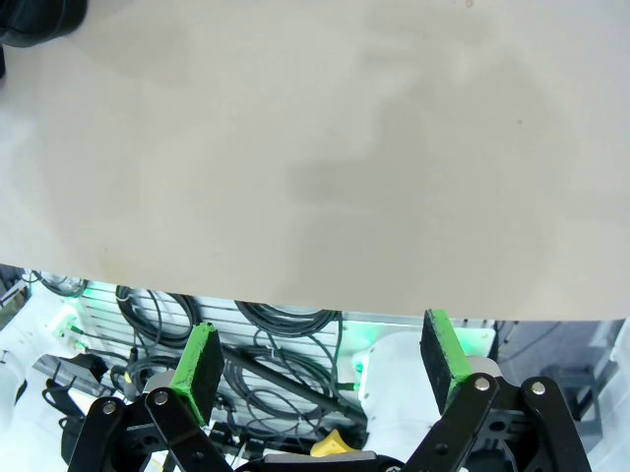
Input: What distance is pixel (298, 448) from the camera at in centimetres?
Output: 74.3 cm
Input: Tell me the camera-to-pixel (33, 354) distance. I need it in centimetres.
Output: 59.2 cm
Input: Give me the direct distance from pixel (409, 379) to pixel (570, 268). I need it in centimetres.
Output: 27.4 cm
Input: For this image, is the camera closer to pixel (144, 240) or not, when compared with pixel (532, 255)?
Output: Nope
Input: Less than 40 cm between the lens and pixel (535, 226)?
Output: Yep
